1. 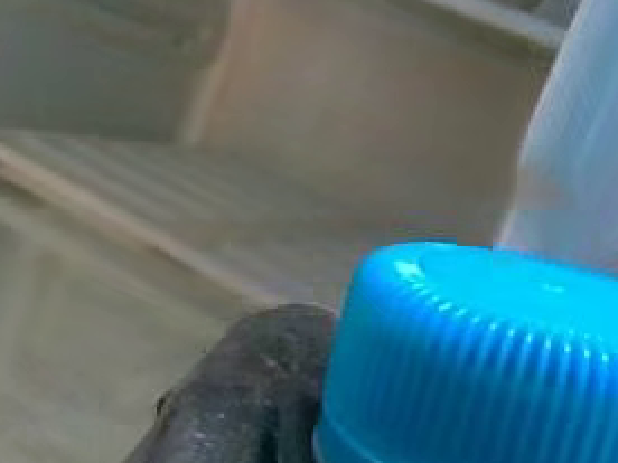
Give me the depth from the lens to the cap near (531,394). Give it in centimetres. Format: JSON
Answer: {"answer_cm": 5.8}
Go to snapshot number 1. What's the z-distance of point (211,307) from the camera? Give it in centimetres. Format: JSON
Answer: {"answer_cm": 42.9}
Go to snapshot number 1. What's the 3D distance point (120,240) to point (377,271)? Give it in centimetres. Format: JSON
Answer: {"answer_cm": 39.9}
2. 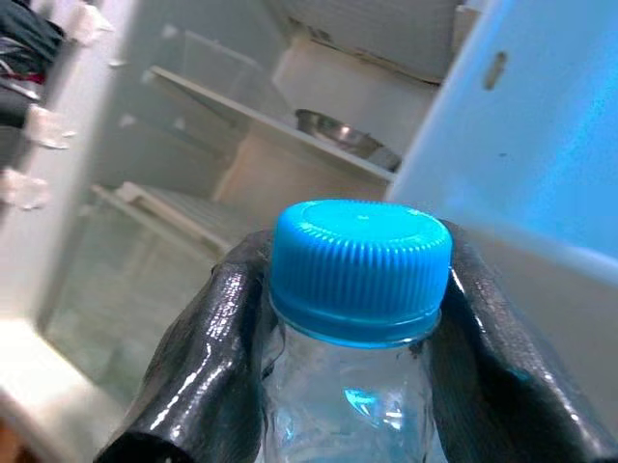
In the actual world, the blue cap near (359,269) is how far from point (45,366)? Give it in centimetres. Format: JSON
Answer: {"answer_cm": 57.0}
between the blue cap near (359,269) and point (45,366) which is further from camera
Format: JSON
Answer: {"answer": "point (45,366)"}
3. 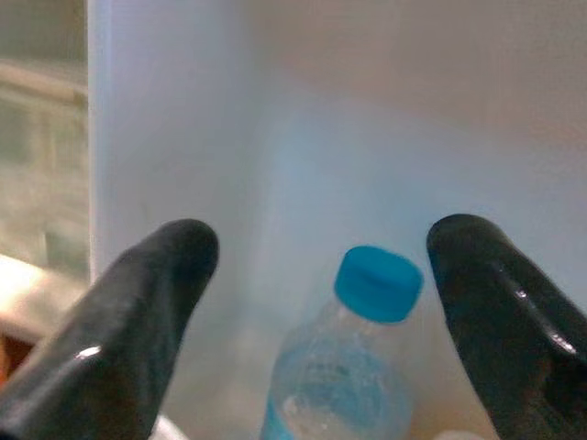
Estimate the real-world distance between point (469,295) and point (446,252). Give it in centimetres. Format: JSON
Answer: {"answer_cm": 1.3}
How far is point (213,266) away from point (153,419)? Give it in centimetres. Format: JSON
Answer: {"answer_cm": 3.8}
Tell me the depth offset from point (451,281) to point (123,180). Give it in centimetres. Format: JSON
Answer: {"answer_cm": 5.8}
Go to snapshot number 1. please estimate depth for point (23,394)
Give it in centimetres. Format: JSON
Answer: {"answer_cm": 49.1}
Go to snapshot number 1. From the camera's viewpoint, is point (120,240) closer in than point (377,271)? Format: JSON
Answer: {"answer": false}
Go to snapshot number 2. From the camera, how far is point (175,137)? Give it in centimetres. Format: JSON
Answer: {"answer_cm": 59.9}
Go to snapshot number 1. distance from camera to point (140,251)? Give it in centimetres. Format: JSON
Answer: {"answer_cm": 45.1}
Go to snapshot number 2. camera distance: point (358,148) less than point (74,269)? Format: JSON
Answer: {"answer": true}
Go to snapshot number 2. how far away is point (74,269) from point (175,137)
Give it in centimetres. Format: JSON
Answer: {"answer_cm": 23.7}
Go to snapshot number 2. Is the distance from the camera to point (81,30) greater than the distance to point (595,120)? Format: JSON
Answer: {"answer": true}
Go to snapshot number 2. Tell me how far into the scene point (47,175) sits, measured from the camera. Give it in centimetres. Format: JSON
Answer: {"answer_cm": 46.3}
